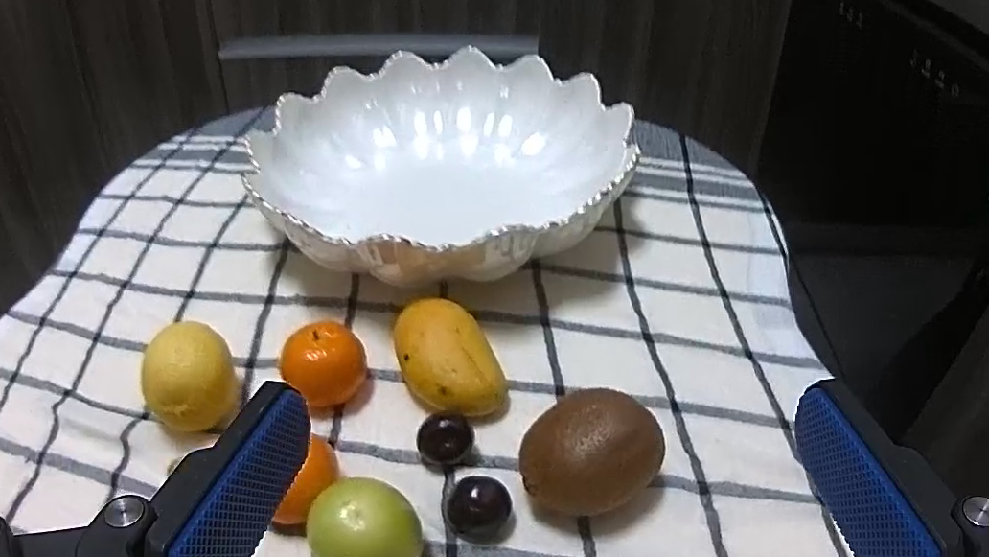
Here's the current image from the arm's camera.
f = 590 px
From the camera's view, can you rule out the green apple being to the right of the kiwi? Answer in JSON.
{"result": "yes"}
Someone meant to say 'the right one' of the mango and the lemon, as the camera sees them, but said 'the left one' by mistake. Which did they intend, the mango or the lemon? Answer in JSON.
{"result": "the mango"}
If an ultrasonic sensor beside the lens pinged both, which echo would return last: the green apple or the mango? Answer in JSON.
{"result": "the mango"}
Suppose the camera were aimed squarely at the kiwi. Which way, right or left, should it pan to center the lemon? Answer in JSON.
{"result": "left"}
Suppose someone insists the green apple is not closer to the camera than the mango. Are they right or wrong? Answer in JSON.
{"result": "wrong"}
If the items were listed from top to bottom as they appear in the image, would the green apple come after the lemon? Answer in JSON.
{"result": "yes"}
